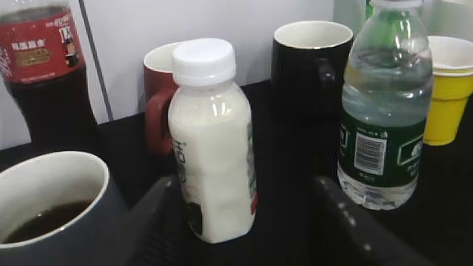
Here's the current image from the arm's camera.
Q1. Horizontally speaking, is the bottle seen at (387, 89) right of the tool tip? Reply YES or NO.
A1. YES

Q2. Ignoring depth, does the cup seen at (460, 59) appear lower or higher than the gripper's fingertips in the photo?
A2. Higher

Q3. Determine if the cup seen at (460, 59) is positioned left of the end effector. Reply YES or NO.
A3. NO

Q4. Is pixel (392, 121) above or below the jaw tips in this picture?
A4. Above

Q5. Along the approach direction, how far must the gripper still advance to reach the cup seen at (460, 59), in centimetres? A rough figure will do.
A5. About 25 centimetres

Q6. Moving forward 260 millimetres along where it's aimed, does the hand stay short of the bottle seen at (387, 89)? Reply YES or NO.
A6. NO

